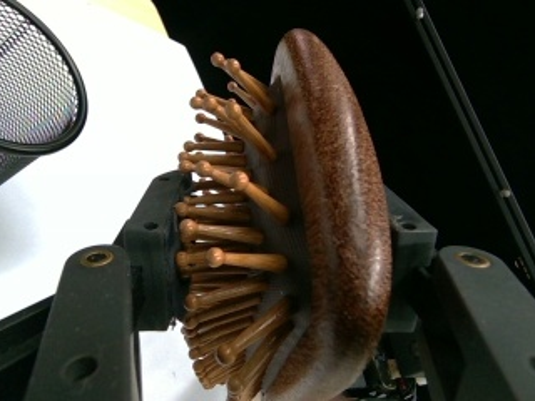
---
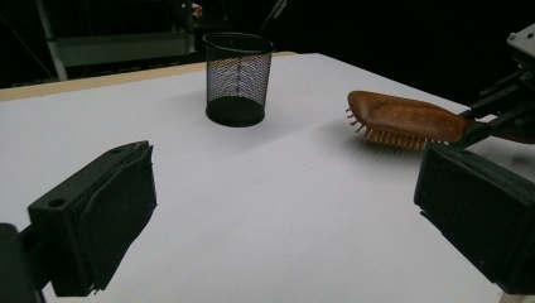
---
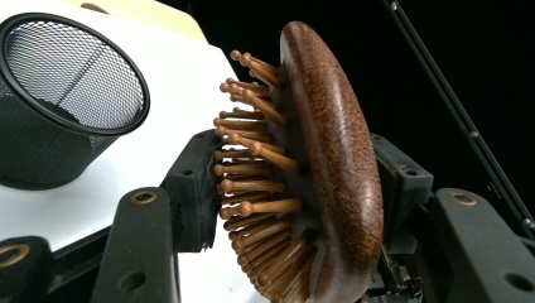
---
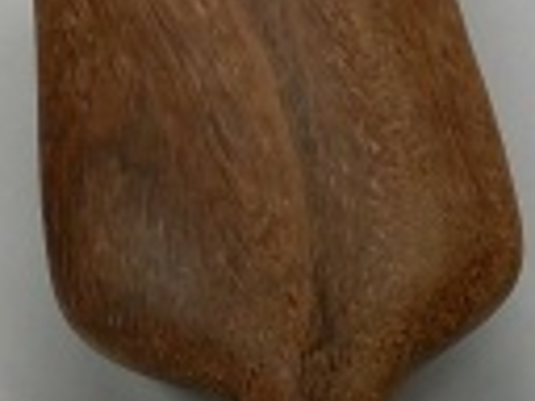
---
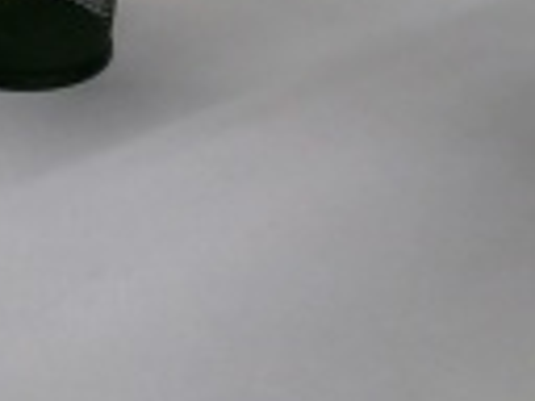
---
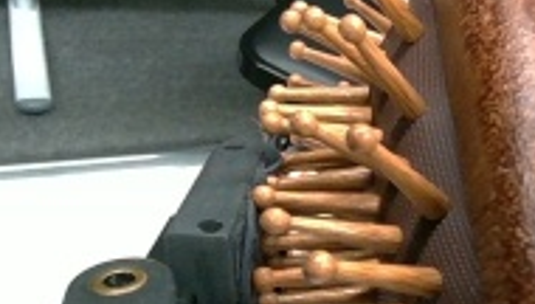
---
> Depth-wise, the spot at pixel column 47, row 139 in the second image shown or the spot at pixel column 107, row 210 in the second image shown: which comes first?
spot at pixel column 107, row 210 in the second image shown
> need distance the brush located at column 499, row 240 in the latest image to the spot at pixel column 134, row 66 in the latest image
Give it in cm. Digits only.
154.1
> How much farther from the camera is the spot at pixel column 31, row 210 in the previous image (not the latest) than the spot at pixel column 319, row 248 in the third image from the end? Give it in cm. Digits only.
14.5
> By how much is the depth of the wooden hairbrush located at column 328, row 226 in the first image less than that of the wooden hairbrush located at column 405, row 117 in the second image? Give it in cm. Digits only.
25.6
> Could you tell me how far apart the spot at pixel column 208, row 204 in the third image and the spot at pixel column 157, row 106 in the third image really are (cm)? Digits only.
30.3
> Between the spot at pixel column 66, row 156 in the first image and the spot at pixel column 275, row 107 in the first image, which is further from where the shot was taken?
spot at pixel column 66, row 156 in the first image
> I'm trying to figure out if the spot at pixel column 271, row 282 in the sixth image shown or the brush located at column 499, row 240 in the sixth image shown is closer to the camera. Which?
brush located at column 499, row 240 in the sixth image shown
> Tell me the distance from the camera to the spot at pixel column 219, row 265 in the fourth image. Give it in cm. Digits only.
14.2
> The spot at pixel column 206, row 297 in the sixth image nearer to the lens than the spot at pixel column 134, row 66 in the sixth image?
Yes.
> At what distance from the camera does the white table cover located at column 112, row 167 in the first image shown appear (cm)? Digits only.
32.8
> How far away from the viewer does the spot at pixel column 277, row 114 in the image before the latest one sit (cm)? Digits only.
37.1
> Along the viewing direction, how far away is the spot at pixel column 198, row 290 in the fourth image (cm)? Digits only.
14.1
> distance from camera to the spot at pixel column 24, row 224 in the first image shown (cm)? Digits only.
23.6
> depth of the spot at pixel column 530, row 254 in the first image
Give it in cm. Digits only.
97.9
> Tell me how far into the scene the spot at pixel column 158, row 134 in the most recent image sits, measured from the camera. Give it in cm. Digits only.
139.5
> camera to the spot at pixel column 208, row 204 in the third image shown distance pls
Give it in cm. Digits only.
8.9
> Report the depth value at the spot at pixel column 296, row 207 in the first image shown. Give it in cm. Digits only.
7.9
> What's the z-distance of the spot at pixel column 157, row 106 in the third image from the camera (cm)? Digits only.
35.5
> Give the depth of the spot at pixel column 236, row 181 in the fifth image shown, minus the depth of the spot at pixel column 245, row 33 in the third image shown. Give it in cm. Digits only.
-102.6
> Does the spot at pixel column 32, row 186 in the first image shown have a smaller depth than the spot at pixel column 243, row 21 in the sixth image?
Yes.
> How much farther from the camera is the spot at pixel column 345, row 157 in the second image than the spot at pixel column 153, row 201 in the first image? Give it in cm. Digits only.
23.8
